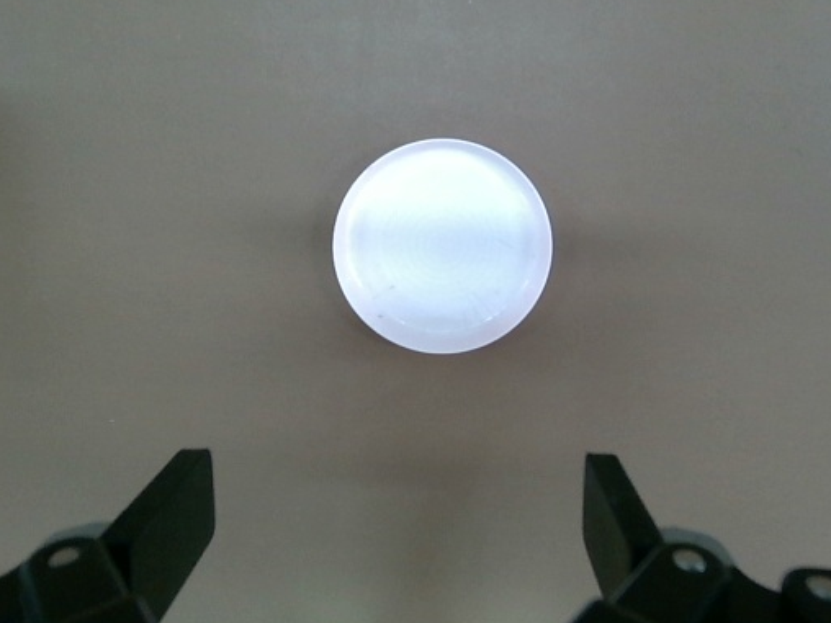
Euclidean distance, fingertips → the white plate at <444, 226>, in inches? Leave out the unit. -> 15.3
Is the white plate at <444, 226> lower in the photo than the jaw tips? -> no
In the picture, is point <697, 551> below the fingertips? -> yes
